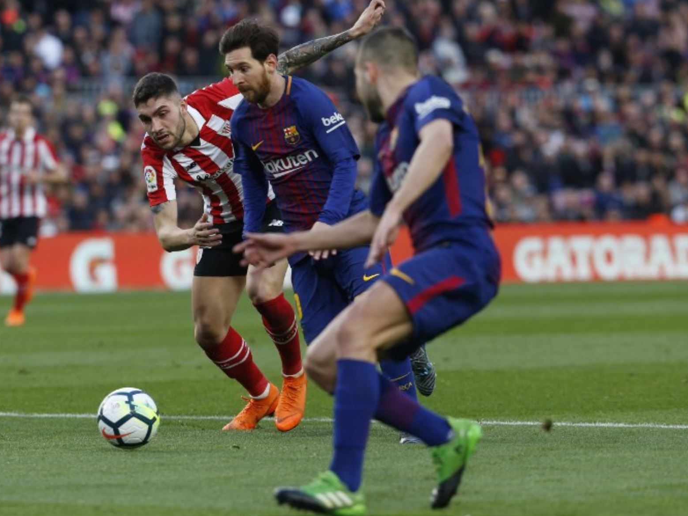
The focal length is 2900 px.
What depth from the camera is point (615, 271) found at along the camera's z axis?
5378 centimetres

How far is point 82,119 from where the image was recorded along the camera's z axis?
50977mm

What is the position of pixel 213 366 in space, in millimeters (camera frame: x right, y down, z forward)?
(-1213, 1007, 26885)

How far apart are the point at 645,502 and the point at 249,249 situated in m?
1.91

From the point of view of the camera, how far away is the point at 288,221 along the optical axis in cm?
1733

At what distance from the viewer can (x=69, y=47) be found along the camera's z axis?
5401 cm

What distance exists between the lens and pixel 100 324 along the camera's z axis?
36.3 metres

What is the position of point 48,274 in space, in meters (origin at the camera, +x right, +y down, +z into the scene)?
(-5.06, 0.29, 49.57)

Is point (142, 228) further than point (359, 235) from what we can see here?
Yes

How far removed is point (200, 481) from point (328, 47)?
5.71 meters

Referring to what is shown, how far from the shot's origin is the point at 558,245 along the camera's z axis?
53.1 meters

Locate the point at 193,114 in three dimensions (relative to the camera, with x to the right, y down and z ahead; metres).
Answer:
(-0.93, -0.89, 17.90)

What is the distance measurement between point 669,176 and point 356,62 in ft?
151

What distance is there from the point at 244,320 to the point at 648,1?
98.7ft

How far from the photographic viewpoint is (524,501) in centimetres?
1184

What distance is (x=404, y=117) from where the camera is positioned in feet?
39.2

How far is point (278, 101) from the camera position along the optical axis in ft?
54.7

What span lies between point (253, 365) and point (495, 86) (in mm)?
41460

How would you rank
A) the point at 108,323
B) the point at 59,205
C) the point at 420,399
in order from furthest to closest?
the point at 59,205
the point at 108,323
the point at 420,399

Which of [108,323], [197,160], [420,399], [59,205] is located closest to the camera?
[197,160]

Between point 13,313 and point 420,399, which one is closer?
point 420,399

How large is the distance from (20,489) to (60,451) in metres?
2.73

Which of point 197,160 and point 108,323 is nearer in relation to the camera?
point 197,160
